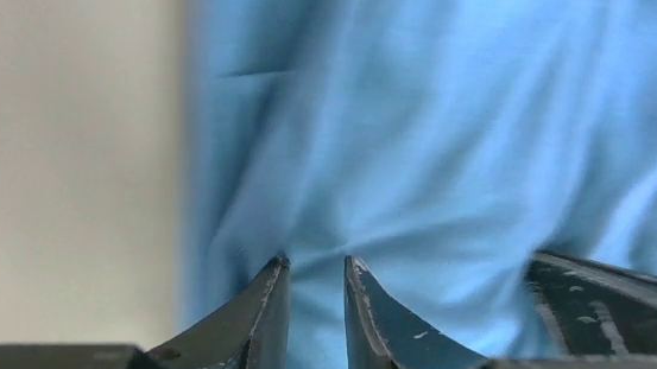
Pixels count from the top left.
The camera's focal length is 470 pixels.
- Going 80 mm along the direction the fingers point: short of the blue cloth at (x=438, y=101) still?
A: No B: Yes
- A
- Does the blue cloth at (x=438, y=101) lie left or right of the jaws?
A: right B: left
- A
